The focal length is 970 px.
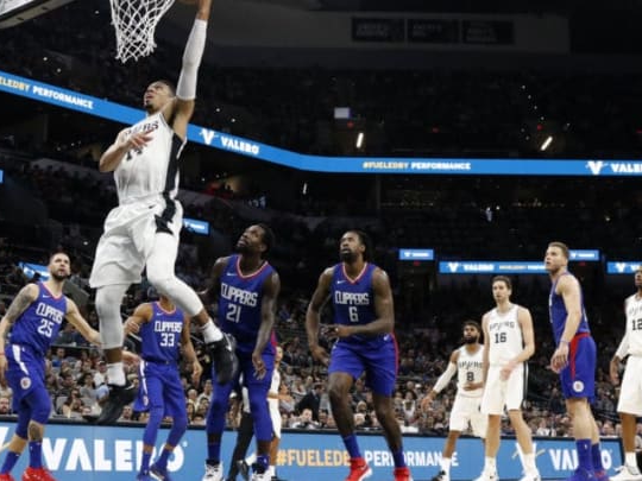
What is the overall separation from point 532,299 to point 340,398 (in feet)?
92.0

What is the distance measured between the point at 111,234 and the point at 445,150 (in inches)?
1241

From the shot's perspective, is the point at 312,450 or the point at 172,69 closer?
the point at 312,450

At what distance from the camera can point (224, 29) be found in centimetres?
4046

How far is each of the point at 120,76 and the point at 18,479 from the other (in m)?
24.7

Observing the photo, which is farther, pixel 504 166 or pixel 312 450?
pixel 504 166

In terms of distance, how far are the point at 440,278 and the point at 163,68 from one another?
13.0 metres

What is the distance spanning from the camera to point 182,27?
1535 inches

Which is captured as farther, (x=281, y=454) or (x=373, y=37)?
(x=373, y=37)

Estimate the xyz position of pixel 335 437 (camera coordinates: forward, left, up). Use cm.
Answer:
(1442, -22, -292)

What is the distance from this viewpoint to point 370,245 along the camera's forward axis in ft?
28.5

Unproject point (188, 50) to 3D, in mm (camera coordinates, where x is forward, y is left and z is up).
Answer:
(6861, 934, 1340)

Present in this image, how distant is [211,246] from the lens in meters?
34.3

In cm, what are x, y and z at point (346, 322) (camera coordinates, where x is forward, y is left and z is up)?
(845, -22, -71)

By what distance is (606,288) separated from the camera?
1480 inches

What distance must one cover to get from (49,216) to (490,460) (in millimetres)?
21170

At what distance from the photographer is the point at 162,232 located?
6654 millimetres

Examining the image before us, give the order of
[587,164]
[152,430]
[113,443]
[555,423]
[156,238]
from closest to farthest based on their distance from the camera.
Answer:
[156,238], [152,430], [113,443], [555,423], [587,164]

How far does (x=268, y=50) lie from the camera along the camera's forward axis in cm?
4090

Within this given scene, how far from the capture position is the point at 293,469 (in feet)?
45.1

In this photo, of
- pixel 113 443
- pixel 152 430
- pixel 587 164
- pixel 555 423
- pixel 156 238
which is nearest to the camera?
pixel 156 238

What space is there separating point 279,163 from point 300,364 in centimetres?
1368

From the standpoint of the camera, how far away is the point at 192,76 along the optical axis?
22.4 feet
